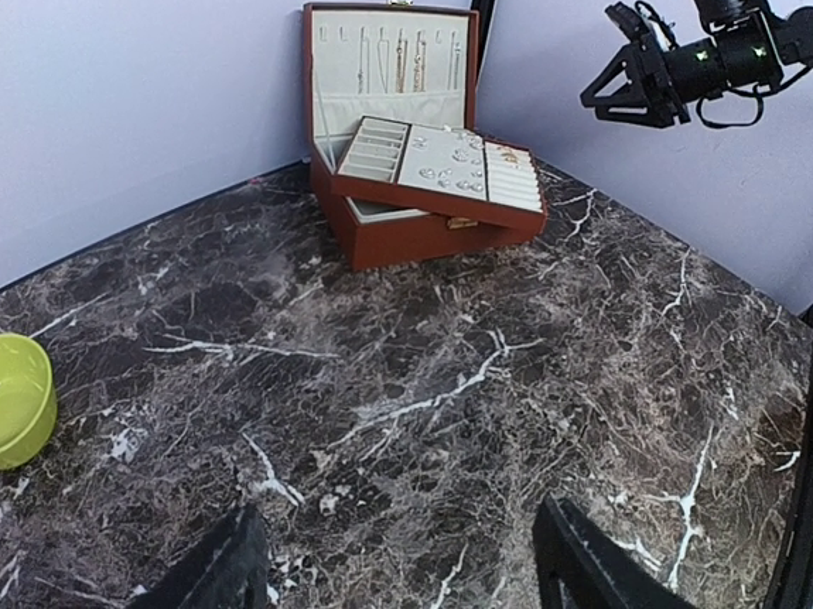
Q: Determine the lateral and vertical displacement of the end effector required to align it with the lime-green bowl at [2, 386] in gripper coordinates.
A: Left by 12.7 inches, down by 4.8 inches.
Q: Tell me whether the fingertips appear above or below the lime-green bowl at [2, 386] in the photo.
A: Below.
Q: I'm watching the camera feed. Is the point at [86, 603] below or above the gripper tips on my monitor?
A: Below.
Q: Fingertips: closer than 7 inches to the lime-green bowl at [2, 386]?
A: No.
